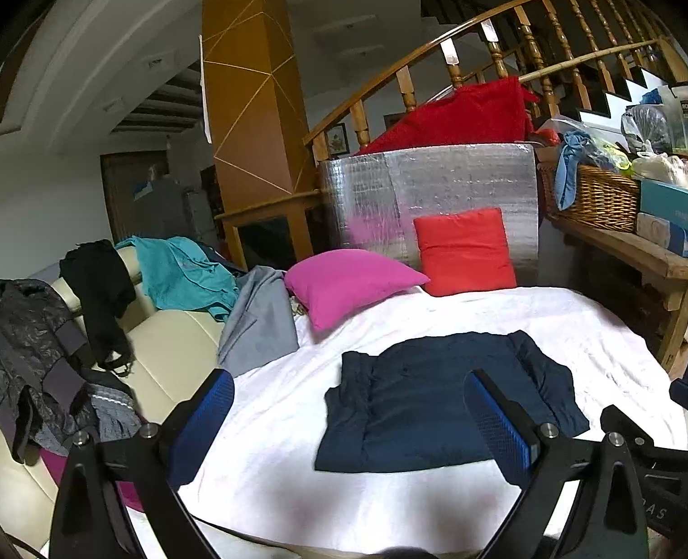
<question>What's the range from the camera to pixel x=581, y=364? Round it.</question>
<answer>That's 47 centimetres.</answer>
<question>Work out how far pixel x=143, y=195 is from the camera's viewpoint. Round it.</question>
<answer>That's 350 centimetres.</answer>
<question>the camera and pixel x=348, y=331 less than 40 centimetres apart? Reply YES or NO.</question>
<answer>NO.</answer>
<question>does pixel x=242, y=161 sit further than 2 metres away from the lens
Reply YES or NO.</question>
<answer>NO.</answer>
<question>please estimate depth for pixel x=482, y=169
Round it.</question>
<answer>Looks like 107 centimetres.</answer>
